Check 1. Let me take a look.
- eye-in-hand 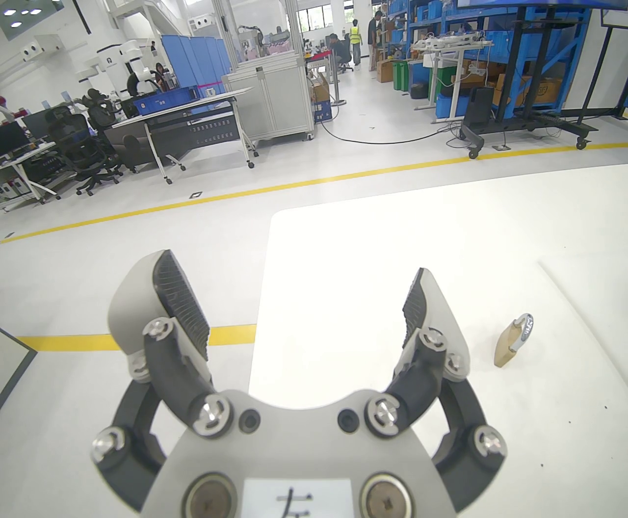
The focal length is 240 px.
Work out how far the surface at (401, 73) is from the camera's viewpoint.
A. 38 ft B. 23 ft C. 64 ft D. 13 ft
D. 13 ft
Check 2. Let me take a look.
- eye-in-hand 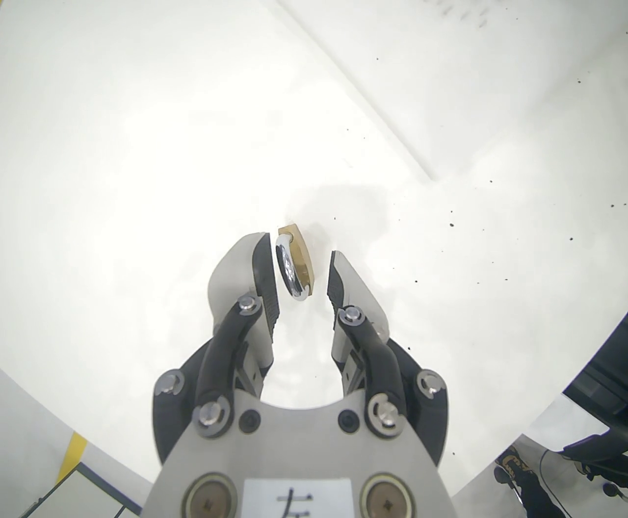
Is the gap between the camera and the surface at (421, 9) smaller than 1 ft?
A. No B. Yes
B. Yes
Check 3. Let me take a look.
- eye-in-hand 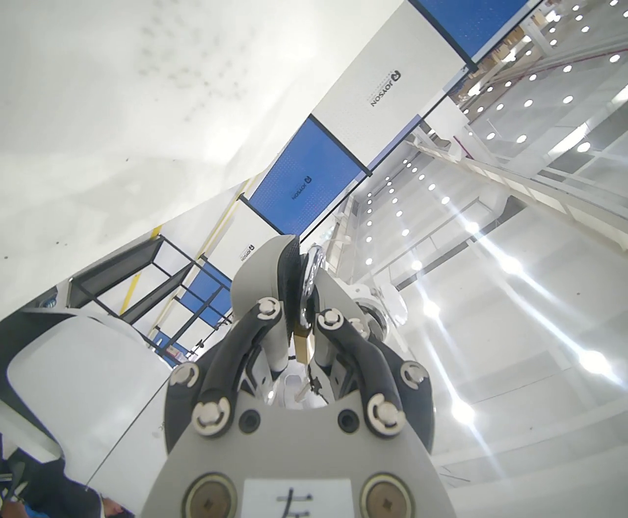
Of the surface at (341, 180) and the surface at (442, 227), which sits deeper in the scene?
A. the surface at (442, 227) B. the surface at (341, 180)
A. the surface at (442, 227)
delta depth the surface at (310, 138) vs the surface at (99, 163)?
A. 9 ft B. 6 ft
A. 9 ft
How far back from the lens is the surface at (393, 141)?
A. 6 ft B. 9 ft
B. 9 ft
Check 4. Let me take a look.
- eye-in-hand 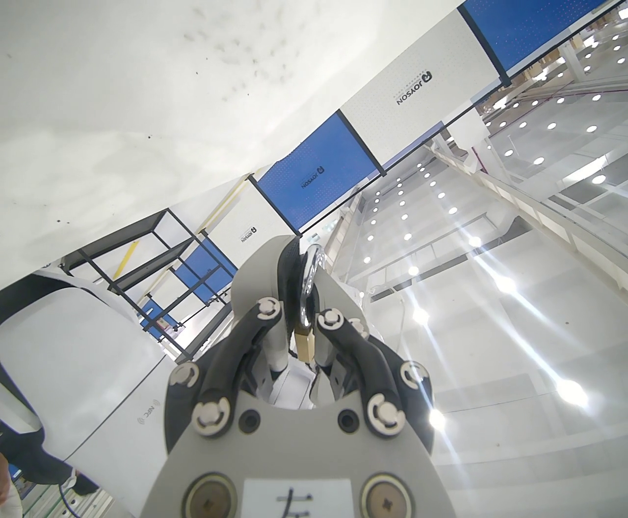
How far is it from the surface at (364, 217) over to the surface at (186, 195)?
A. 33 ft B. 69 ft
A. 33 ft
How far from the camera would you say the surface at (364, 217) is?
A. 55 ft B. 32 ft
B. 32 ft
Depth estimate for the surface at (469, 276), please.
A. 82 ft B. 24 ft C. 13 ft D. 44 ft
B. 24 ft
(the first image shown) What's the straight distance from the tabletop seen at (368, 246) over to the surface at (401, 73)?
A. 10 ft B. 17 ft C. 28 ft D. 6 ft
B. 17 ft
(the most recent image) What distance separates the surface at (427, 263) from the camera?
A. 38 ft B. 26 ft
B. 26 ft
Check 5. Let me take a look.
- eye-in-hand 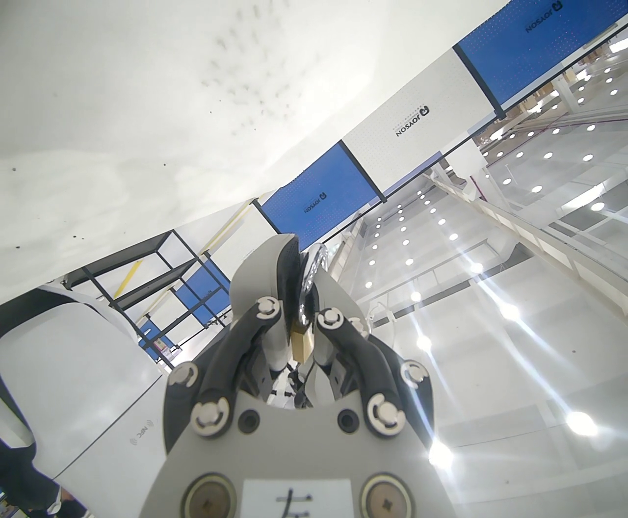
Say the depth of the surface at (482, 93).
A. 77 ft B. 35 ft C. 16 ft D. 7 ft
D. 7 ft
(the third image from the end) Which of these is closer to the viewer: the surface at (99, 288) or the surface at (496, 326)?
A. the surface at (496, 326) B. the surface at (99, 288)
B. the surface at (99, 288)
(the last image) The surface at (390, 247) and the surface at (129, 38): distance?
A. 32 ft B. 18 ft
A. 32 ft
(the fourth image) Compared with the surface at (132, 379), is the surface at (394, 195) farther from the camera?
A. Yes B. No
A. Yes
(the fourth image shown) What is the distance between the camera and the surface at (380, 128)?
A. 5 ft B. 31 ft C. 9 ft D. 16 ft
C. 9 ft
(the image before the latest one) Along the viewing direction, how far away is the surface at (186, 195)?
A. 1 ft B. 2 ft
A. 1 ft
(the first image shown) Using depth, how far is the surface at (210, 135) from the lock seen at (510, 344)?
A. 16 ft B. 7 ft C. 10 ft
C. 10 ft
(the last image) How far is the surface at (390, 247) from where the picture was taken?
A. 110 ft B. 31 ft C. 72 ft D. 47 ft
B. 31 ft
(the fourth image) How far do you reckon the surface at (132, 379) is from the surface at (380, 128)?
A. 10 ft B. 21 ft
A. 10 ft
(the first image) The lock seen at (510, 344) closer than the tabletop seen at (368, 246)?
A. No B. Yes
B. Yes
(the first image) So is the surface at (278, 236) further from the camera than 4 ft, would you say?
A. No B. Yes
A. No
